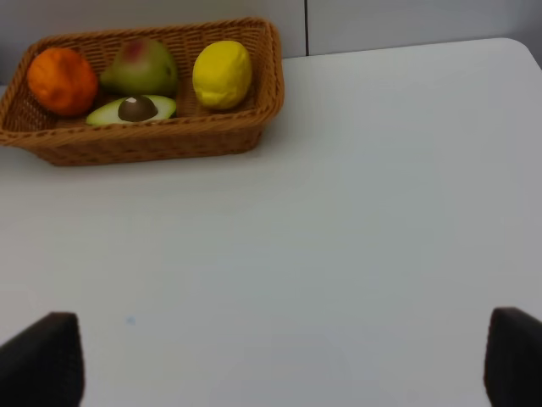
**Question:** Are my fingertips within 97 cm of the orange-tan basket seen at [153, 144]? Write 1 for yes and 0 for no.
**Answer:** 1

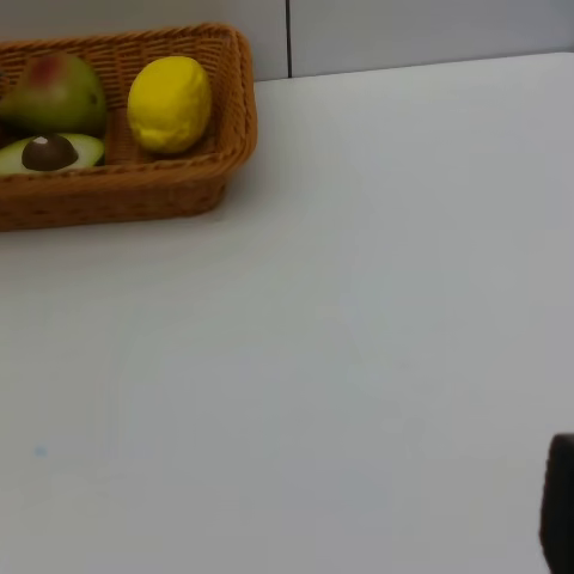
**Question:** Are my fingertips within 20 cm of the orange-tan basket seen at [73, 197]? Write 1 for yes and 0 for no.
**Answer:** 0

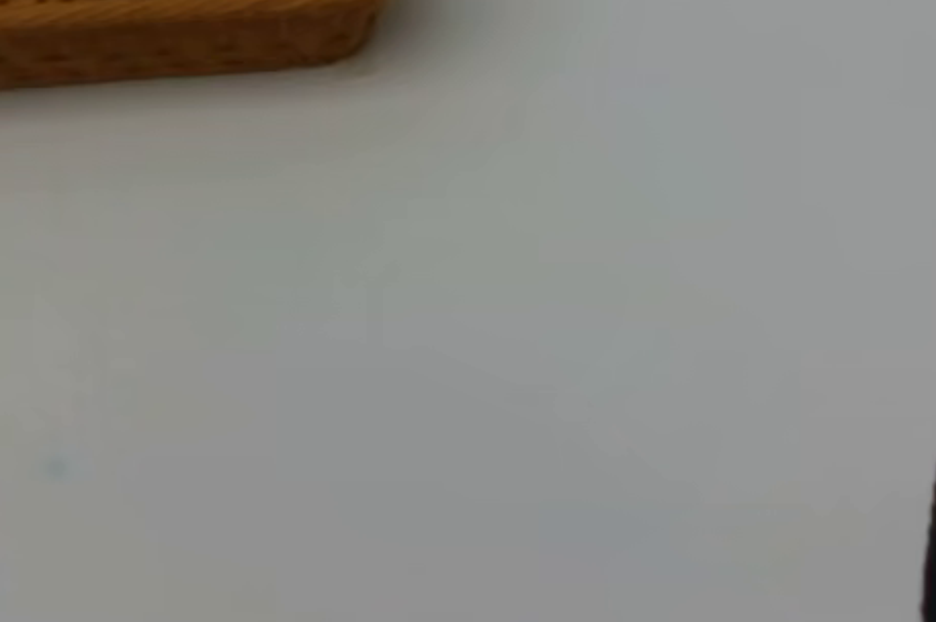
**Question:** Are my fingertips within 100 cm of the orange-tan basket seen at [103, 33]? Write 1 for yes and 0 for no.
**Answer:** 1

